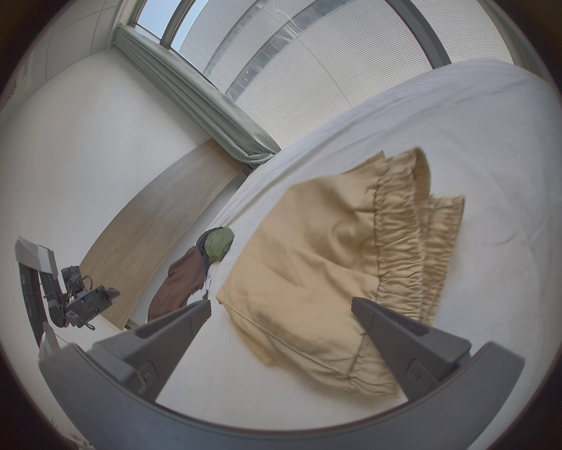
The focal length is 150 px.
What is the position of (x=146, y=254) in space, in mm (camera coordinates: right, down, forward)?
(-745, 162, 662)

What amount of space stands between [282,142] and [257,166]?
291 millimetres

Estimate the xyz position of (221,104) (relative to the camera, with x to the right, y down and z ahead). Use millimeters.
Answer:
(-439, -901, 899)

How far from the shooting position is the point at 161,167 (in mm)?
844

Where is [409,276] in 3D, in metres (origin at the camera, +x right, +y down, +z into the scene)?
(0.085, 0.034, 0.078)

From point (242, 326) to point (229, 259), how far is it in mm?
237

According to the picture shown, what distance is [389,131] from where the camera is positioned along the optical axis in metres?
0.23

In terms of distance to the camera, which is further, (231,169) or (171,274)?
(231,169)

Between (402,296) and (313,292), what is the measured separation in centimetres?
6.7

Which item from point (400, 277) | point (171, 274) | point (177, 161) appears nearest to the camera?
point (400, 277)

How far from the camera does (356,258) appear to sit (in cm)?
11.3

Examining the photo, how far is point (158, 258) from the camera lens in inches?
27.58

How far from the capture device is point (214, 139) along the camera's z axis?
107.9 centimetres

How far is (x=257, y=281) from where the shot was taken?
159 mm

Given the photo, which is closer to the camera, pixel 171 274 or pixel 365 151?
pixel 365 151

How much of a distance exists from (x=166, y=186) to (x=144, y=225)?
0.950 feet

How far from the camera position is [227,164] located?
116.2 centimetres

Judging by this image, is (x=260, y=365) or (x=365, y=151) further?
(x=365, y=151)

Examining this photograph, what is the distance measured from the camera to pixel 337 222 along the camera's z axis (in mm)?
132

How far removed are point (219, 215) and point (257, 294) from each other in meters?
0.81

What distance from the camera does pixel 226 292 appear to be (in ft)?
0.60

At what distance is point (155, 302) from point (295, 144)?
3.426 feet

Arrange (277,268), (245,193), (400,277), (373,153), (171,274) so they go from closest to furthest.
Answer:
(400,277)
(277,268)
(373,153)
(171,274)
(245,193)
